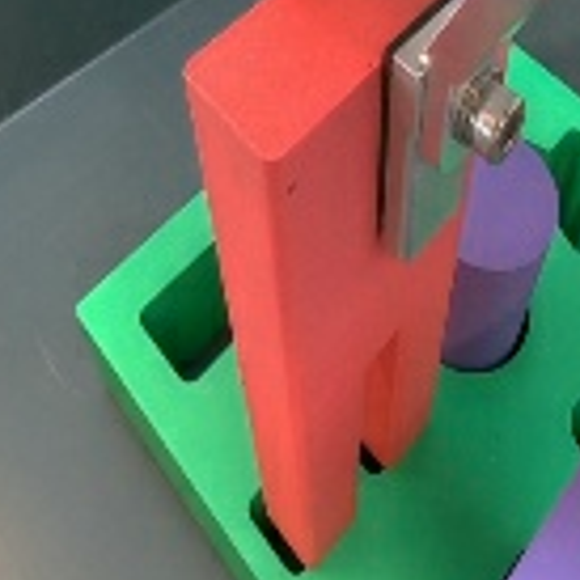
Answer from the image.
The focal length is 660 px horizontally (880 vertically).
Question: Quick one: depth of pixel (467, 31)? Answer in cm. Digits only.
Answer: 10.9

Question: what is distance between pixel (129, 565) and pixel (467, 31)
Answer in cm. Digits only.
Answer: 22.8

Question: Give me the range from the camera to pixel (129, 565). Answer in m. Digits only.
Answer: 0.278

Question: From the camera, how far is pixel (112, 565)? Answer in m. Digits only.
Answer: 0.279

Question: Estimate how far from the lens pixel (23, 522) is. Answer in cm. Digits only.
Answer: 28.8

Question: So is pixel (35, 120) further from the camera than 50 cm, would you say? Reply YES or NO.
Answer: NO

